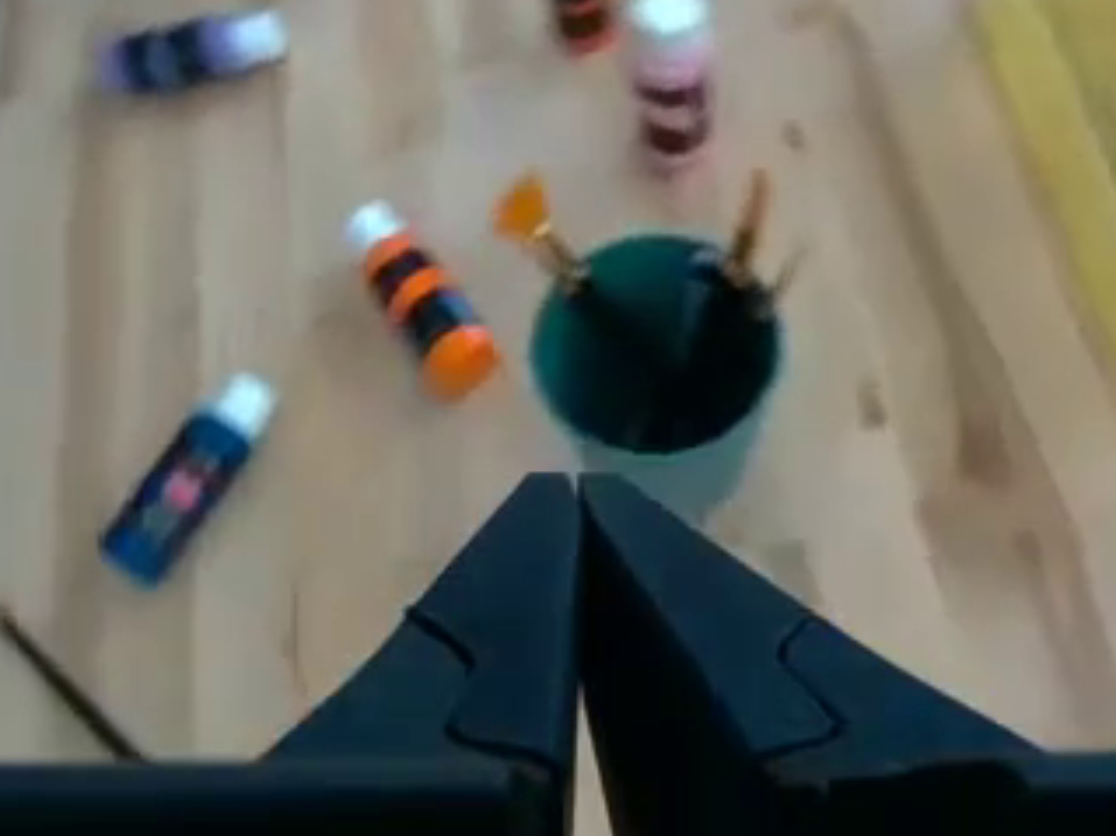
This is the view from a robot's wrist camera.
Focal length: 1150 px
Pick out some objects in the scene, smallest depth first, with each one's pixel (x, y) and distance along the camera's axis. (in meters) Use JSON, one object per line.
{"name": "paintbrush", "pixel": [729, 295], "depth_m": 0.392}
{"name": "green cup", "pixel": [666, 390], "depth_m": 0.430}
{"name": "blue paint bottle", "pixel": [208, 452], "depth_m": 0.501}
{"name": "orange paint bottle", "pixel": [414, 292], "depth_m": 0.517}
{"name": "purple paint bottle", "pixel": [162, 61], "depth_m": 0.619}

